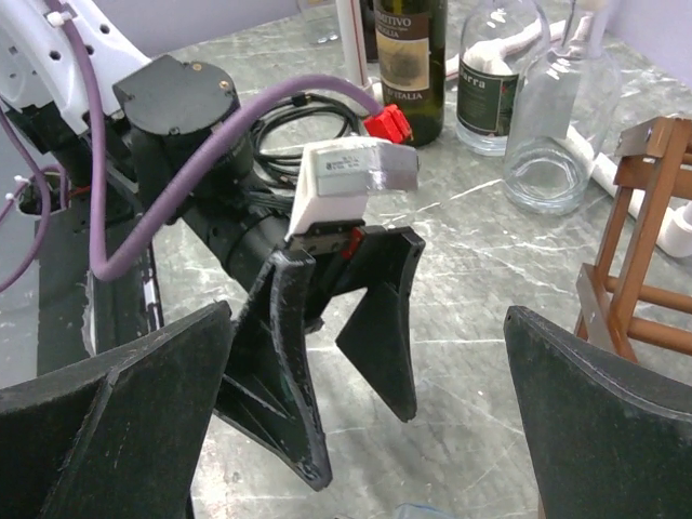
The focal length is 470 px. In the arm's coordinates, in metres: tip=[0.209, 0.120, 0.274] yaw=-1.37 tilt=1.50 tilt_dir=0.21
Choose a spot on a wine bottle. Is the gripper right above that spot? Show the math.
Wine bottle: at (414, 24)
Where the gripper would land: (403, 482)
Error right in the picture ~ 0.025 m
Error up in the picture ~ 0.379 m
Picture right, in the arm's axes = (cos(yaw), sin(yaw)) = (cos(-1.37), sin(-1.37)) = (0.199, -0.980)
Picture up, in the arm's axes = (-sin(yaw), cos(yaw)) = (0.980, 0.199)
Move = error right * picture right + error up * picture up = 0.025 * (0.199, -0.980) + 0.379 * (0.980, 0.199) = (0.376, 0.051) m
Goal = tip + move = (0.209, 0.120) + (0.376, 0.051) = (0.585, 0.171) m
Length of the move = sqrt(0.376**2 + 0.051**2) = 0.379 m
Lined up (within 0.02 m)? 0.379 >= 0.02, so no
